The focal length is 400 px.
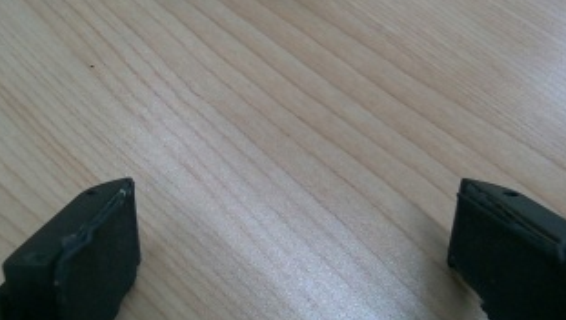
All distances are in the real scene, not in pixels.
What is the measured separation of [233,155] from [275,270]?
3.6cm

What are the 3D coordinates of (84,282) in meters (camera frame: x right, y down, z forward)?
(-0.033, 0.020, 0.063)

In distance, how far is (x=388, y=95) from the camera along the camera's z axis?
0.13 metres

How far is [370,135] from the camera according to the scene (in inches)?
4.85

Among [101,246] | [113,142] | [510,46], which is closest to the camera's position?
[101,246]

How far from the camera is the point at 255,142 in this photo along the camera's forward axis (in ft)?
0.39

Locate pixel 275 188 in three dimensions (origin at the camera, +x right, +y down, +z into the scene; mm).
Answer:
(-2, 8, 112)

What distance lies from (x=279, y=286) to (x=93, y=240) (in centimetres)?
4.9

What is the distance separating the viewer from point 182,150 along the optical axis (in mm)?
117

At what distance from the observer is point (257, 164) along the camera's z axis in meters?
0.12

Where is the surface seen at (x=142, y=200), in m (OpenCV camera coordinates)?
(-0.039, 0.011, 0.108)

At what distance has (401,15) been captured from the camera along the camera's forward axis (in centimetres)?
15.2

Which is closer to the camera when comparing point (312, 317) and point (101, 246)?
point (101, 246)

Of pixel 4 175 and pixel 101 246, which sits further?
pixel 4 175

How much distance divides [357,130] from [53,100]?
0.10 m

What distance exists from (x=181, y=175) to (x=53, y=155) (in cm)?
4.0

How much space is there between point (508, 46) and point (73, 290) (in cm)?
15.4

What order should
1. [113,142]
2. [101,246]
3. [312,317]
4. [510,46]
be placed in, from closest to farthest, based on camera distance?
1. [101,246]
2. [312,317]
3. [113,142]
4. [510,46]

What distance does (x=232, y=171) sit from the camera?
0.375 feet

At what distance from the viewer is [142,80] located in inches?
5.15

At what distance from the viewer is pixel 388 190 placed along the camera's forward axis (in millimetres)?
114

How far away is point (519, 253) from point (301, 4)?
0.12m

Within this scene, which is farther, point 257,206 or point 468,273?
point 257,206
